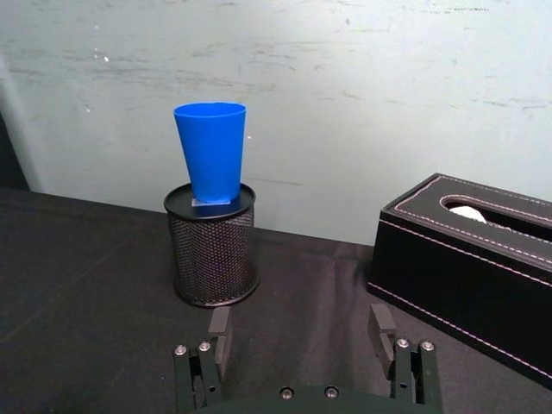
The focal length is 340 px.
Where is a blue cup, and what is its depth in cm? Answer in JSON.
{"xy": [211, 127], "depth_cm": 27.2}
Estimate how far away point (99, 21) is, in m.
0.674
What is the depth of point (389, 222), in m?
0.295
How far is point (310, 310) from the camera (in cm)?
32.1
